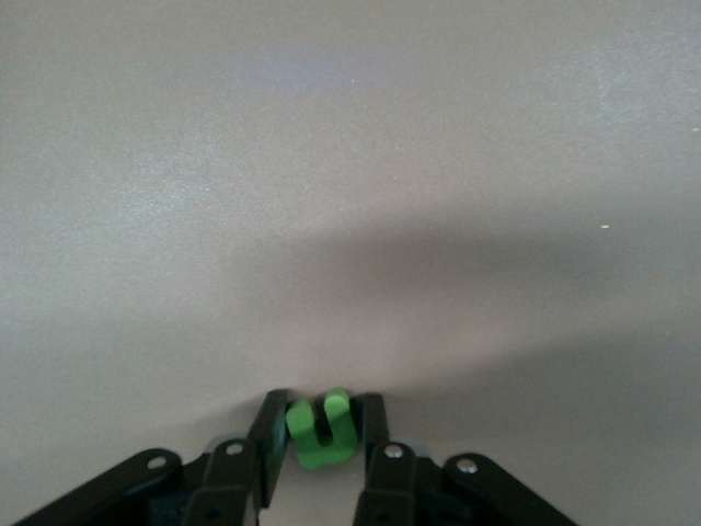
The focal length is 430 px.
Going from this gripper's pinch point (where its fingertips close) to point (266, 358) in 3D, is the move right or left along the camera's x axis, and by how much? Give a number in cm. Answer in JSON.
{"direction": "left", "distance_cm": 2.2}

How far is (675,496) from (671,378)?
0.05 meters

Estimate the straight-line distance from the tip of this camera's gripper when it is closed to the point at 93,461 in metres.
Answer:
0.09

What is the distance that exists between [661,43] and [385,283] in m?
0.13

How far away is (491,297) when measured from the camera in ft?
0.51

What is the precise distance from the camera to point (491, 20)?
146mm

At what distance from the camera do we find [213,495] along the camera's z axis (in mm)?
93

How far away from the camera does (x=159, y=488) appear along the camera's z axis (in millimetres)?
104

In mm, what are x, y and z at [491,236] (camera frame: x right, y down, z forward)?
(50, -10, 152)

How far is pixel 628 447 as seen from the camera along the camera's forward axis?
0.16 metres

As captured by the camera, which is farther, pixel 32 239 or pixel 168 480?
pixel 32 239

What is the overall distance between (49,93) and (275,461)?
153mm

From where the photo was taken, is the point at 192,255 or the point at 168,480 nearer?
the point at 168,480

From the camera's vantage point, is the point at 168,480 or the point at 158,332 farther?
the point at 158,332

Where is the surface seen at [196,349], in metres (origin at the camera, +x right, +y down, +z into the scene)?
(-0.059, 0.032, 0.159)

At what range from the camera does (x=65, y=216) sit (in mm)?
156

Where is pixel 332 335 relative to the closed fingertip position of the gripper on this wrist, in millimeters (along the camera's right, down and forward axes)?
(3, -33, -7)

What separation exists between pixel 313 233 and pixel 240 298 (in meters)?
0.04

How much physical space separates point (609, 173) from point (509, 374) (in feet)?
0.26

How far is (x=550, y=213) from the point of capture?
15.1 centimetres

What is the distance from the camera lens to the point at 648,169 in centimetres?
14.9

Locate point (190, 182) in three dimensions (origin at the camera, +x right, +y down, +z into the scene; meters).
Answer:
(-0.059, -0.030, 0.153)

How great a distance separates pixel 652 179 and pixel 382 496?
14.1 cm

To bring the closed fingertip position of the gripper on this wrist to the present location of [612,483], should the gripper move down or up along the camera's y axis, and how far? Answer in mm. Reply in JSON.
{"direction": "down", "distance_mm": 24}

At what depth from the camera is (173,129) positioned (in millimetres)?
152
